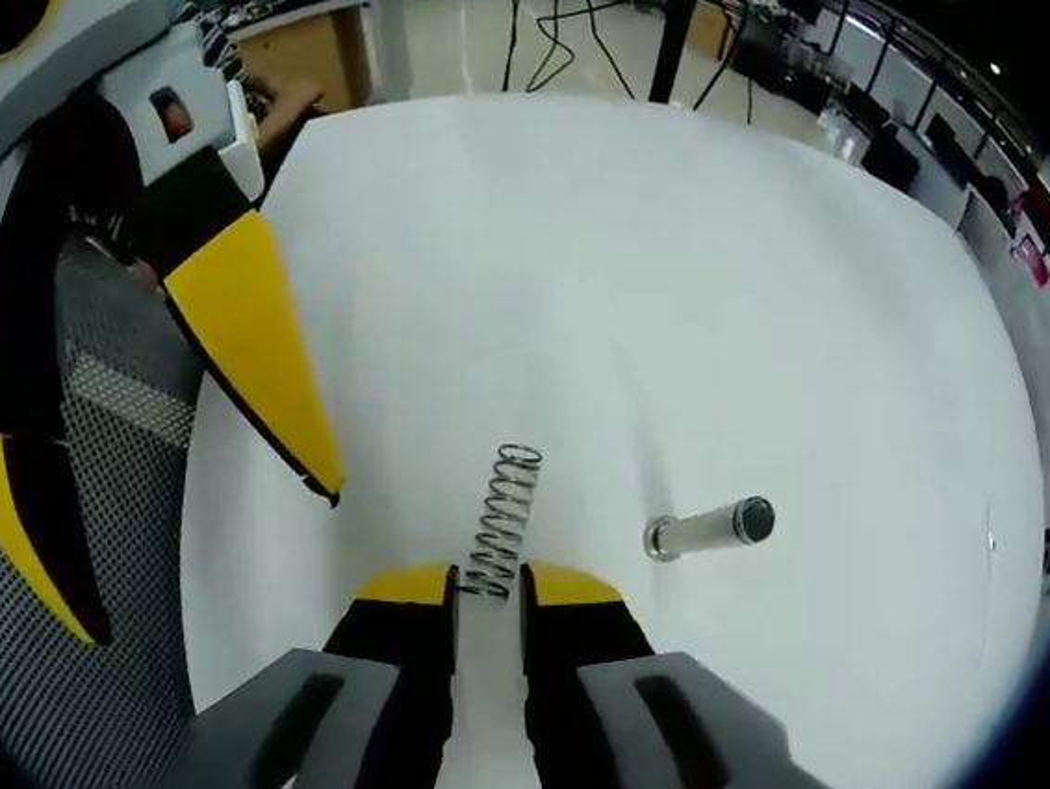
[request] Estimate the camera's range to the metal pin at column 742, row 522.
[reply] 7.2cm
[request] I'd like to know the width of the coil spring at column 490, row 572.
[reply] 1.5cm
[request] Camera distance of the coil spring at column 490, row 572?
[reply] 12.0cm
